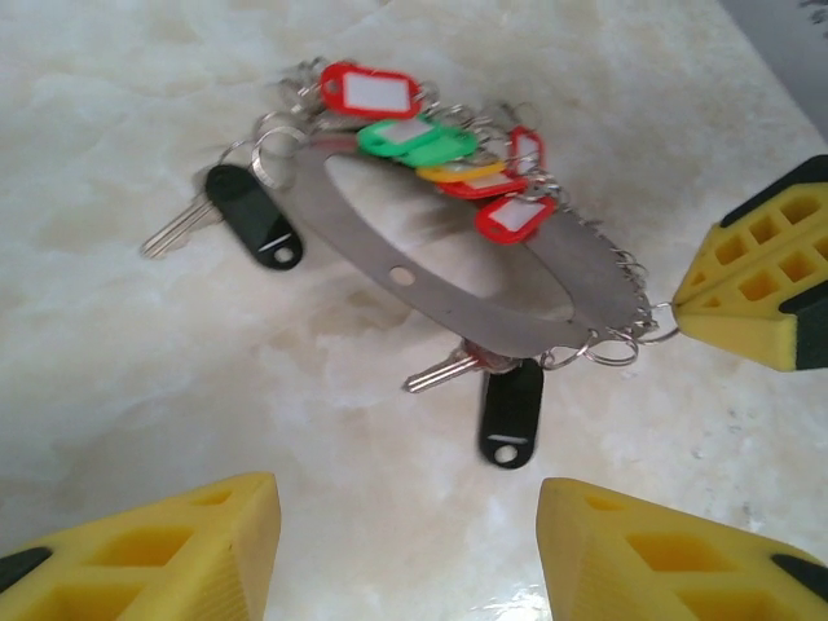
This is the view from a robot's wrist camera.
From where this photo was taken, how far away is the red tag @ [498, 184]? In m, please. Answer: 0.219 metres
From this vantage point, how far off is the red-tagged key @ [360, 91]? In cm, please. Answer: 22.2 centimetres
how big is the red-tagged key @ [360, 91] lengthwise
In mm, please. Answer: 45 millimetres
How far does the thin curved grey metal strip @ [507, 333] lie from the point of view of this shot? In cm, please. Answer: 17.5 centimetres
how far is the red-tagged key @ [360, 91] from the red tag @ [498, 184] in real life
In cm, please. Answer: 7.3 centimetres
